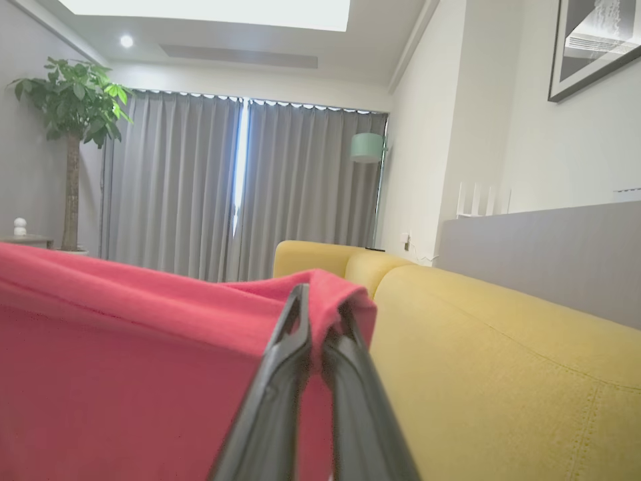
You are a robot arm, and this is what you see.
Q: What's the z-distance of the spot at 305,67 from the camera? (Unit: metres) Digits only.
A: 3.274
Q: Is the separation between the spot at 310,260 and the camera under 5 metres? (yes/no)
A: Yes
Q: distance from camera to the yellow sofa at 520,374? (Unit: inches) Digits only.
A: 15.7
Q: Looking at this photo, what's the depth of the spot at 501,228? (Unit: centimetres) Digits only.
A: 105.8
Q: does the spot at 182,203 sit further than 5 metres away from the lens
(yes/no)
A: No
